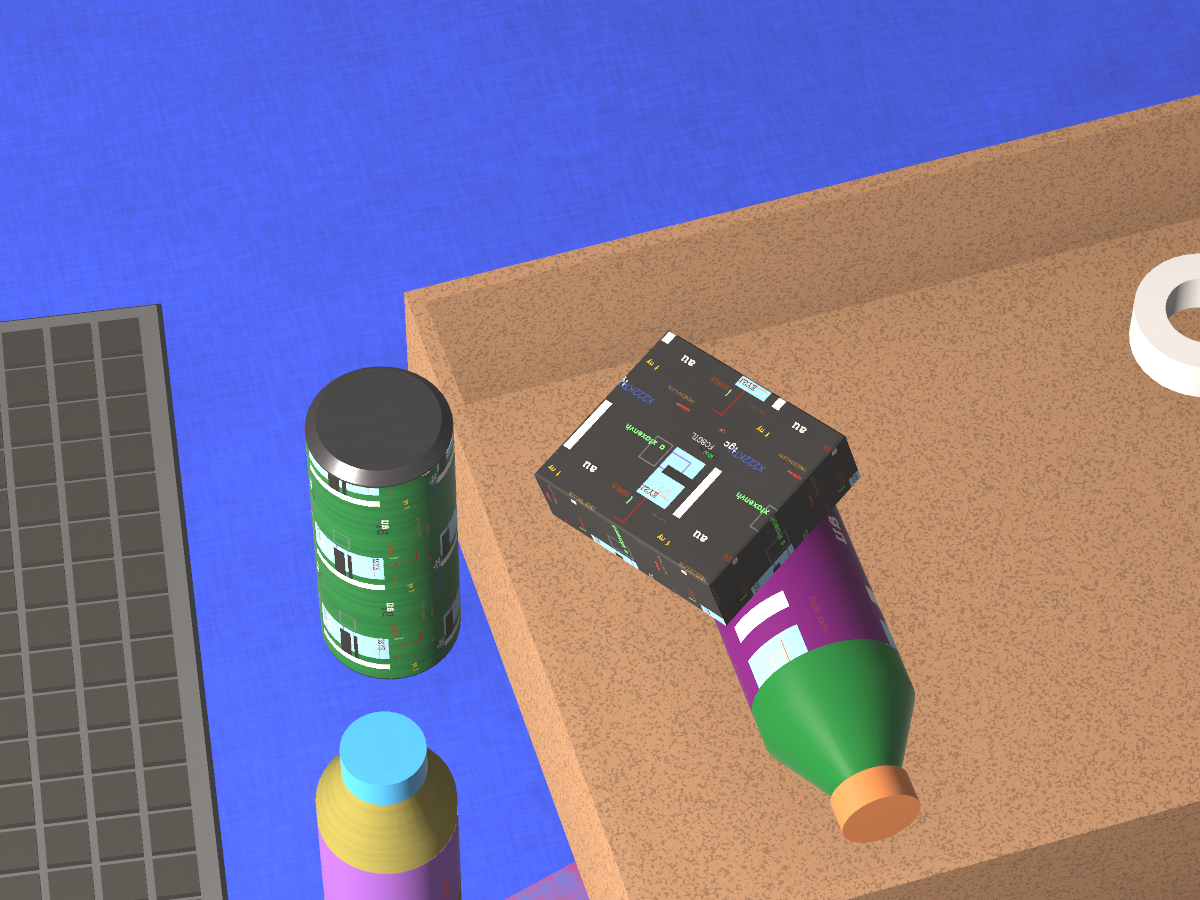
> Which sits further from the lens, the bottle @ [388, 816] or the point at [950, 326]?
The point at [950, 326].
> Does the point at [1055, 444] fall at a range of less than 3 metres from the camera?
Yes.
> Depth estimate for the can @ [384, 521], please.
1.59 metres.
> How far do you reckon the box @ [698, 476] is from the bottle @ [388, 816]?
0.18 metres.
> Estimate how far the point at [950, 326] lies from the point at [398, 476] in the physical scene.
0.30 metres.
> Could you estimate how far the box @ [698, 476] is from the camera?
1.63 metres.
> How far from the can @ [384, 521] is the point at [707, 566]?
0.12 metres.
